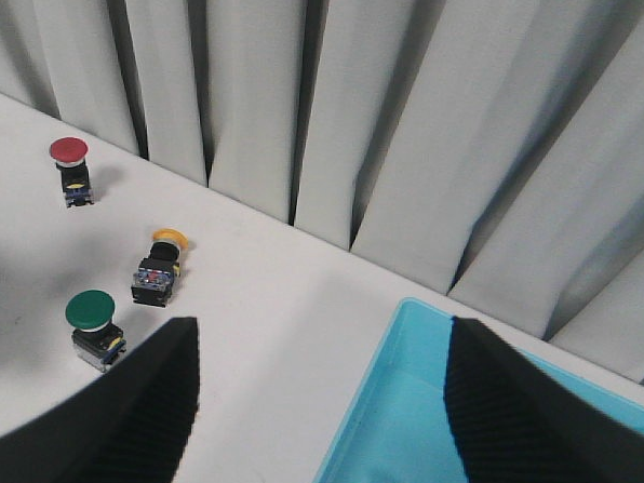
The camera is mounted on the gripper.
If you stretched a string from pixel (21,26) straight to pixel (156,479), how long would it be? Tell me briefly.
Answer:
The distance of pixel (21,26) from pixel (156,479) is about 28.7 inches.
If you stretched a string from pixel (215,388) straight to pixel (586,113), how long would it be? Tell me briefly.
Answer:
The distance of pixel (215,388) from pixel (586,113) is about 15.4 inches.
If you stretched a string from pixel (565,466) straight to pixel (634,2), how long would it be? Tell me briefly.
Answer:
The distance of pixel (565,466) from pixel (634,2) is about 15.6 inches.
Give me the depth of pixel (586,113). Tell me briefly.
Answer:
Pixel (586,113) is at a depth of 15.7 inches.
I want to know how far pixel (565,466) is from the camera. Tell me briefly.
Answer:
Pixel (565,466) sits 2.6 inches from the camera.
